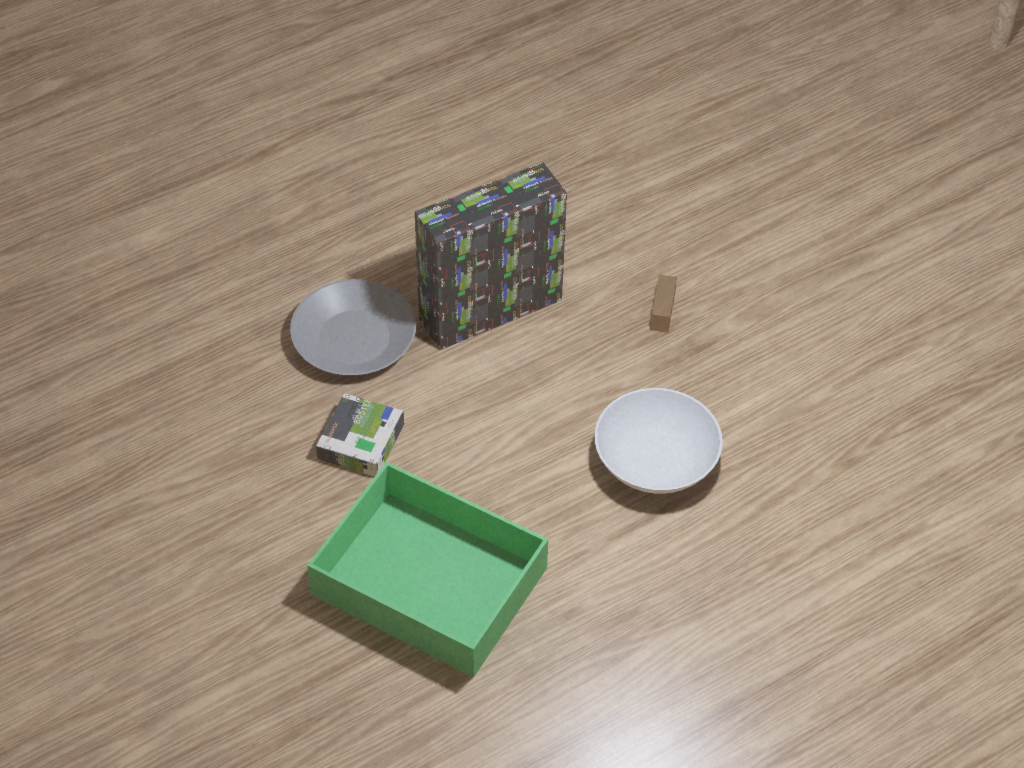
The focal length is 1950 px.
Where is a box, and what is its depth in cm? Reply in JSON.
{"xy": [490, 255], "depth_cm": 235.3}
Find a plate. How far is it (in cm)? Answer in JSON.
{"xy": [353, 327], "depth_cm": 245.7}
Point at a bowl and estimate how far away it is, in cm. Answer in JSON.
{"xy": [658, 440], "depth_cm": 235.2}
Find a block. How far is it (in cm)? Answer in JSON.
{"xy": [663, 303], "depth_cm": 245.2}
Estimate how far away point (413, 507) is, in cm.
228.8
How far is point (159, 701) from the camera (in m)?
2.13
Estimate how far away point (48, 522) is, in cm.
227.2
